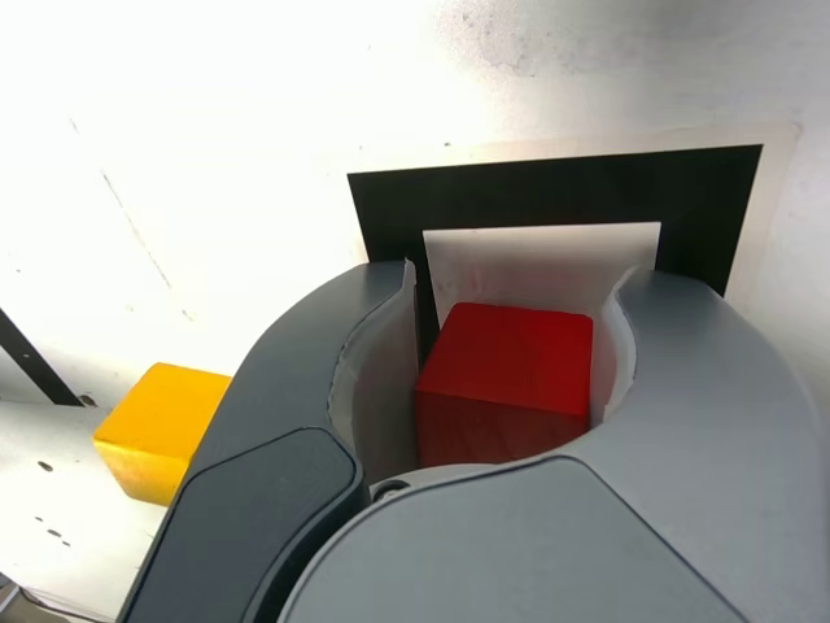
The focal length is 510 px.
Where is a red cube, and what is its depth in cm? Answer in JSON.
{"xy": [502, 388], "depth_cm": 11.9}
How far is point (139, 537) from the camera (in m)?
0.347
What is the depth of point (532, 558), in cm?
5.2
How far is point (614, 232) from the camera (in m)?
0.130
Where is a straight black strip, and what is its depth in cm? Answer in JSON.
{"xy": [56, 395], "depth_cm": 24.8}
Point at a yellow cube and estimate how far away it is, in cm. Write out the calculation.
Pixel: (148, 440)
Endpoints: (123, 487), (181, 367)
Size in the image = √((181 - 123)² + (487 - 367)²) = 133 px
True size ≈ 5.1 cm
Depth = focal length · true size / size in the image = 510 · 5.1 / 133 = 19.6 cm
